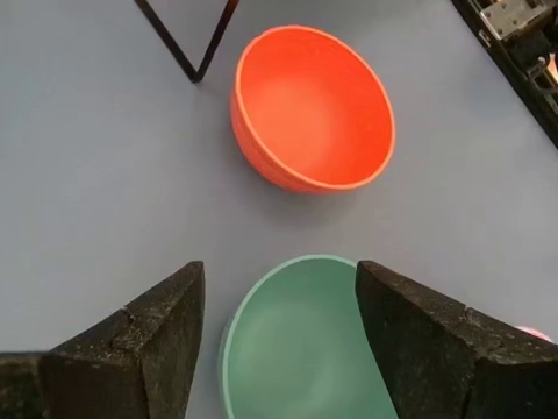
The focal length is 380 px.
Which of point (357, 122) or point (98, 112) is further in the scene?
point (357, 122)

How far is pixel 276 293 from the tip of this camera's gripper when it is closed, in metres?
0.184

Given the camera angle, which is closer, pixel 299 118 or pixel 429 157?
pixel 299 118

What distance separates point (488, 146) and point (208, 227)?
1.347 feet

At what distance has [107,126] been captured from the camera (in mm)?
302

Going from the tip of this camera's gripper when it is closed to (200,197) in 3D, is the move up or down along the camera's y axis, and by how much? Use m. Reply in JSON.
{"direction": "up", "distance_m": 0.031}

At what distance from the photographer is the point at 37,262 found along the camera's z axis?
25.2 cm

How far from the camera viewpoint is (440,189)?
458 millimetres

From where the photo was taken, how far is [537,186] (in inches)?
21.51

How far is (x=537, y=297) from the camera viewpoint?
478 millimetres

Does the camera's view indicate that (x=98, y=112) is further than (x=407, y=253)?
No

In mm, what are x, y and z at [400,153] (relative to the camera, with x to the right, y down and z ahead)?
(138, -65, 446)

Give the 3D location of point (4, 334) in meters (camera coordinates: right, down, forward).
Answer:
(-0.182, 0.083, 0.231)

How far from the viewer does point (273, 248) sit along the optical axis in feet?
1.112

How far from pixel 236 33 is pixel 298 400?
35.4 cm

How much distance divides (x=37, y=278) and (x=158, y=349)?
23.9 cm

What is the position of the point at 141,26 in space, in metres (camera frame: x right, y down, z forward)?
(-0.130, -0.173, 0.344)

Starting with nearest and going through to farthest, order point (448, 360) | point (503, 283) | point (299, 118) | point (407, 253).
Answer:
point (448, 360), point (299, 118), point (407, 253), point (503, 283)

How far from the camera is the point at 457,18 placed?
1.928ft

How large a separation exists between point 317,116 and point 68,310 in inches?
10.91

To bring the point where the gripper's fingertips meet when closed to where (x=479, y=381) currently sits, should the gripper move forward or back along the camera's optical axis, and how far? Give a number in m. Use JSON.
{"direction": "back", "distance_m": 0.049}

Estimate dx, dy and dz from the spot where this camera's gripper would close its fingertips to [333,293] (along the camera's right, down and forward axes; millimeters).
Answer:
(41, 47, 191)

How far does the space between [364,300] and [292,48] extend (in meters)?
0.291

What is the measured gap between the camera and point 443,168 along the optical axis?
47.1 cm

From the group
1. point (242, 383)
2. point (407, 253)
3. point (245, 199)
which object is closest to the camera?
point (242, 383)

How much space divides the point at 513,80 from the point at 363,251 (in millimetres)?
415

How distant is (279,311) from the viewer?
0.992 feet
